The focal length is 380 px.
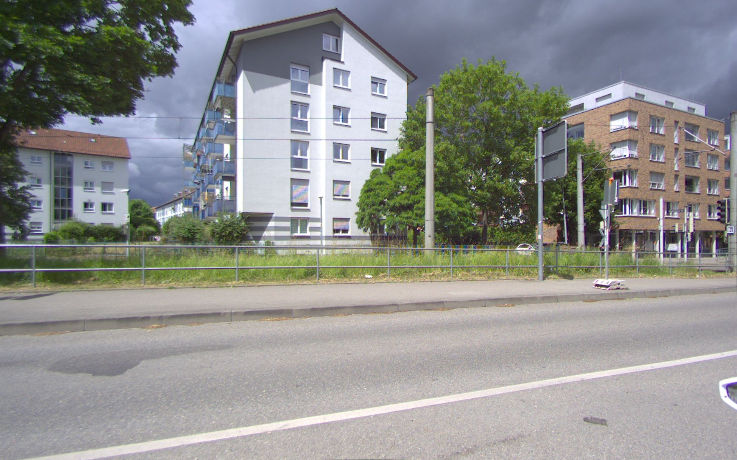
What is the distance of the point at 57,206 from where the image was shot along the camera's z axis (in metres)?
50.1

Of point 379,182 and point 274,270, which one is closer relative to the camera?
point 274,270

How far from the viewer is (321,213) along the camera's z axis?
92.2 ft

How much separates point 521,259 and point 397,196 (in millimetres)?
11494

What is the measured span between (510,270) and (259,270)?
8.21 m

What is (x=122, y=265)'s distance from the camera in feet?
27.7

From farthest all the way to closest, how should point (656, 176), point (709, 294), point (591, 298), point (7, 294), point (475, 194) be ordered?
point (656, 176)
point (475, 194)
point (709, 294)
point (591, 298)
point (7, 294)

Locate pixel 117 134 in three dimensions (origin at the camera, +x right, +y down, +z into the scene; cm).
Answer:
(-3866, -1440, 5758)

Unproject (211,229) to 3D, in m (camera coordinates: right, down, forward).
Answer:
(-10.77, -0.22, 25.52)

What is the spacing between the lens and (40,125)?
12.7 meters

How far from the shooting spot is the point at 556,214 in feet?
122

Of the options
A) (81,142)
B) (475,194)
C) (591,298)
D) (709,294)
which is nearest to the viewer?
(591,298)

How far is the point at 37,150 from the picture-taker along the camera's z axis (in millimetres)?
47211

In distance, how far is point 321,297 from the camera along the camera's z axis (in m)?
7.35

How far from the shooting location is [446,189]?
25.3m

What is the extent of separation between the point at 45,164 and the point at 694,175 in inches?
3064

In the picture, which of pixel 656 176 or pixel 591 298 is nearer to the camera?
pixel 591 298

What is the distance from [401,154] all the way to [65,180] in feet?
158

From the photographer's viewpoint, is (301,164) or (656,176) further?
(656,176)

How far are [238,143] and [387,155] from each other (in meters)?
10.6

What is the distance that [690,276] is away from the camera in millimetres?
13613

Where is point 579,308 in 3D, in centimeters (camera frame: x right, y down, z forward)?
(424, 149, 770)

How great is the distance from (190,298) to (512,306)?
6253mm
